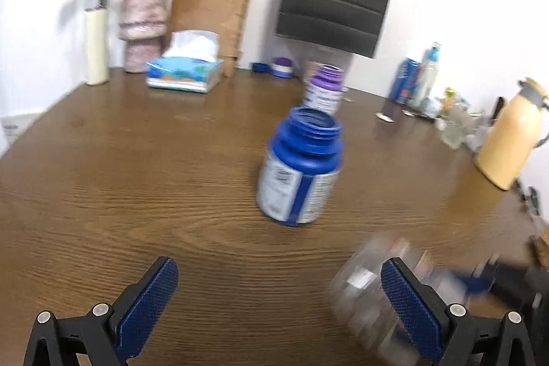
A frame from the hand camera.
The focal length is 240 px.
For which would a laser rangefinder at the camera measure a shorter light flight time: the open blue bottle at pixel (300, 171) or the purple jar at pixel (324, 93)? the open blue bottle
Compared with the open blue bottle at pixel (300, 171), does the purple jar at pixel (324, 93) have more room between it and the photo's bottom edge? yes
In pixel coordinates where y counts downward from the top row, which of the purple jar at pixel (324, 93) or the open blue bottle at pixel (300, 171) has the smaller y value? the purple jar
